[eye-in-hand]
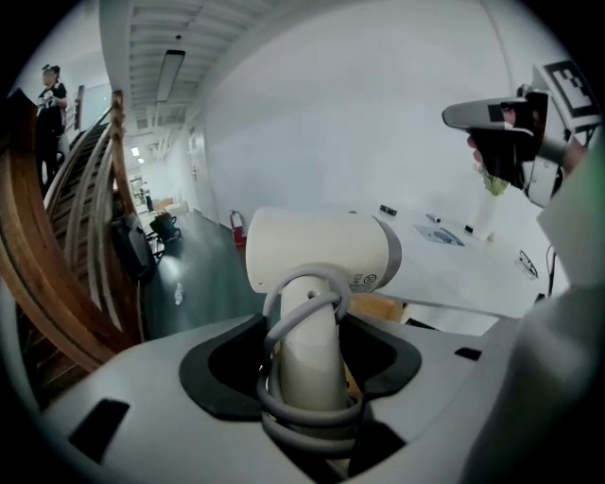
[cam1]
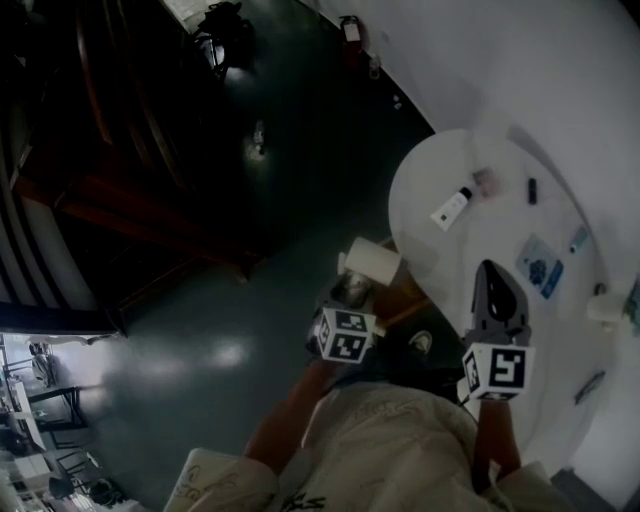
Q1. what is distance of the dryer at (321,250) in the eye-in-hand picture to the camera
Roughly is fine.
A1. Somewhere near 103 mm.

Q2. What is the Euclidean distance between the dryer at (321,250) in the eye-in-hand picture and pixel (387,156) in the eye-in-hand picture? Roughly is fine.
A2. 739 mm

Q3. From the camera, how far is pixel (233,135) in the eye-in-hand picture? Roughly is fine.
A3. It's roughly 1213 mm from the lens.

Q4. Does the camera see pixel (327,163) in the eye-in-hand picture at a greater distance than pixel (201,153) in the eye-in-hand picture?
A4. No

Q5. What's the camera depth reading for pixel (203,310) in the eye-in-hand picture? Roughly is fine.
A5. 925 mm from the camera.

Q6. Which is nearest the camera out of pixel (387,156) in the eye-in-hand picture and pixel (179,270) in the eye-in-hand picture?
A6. That would be pixel (387,156) in the eye-in-hand picture.

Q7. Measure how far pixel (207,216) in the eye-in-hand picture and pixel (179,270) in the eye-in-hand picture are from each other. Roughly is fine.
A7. Looks like 1716 mm.

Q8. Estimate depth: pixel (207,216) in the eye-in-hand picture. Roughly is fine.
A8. The depth is 2640 mm.

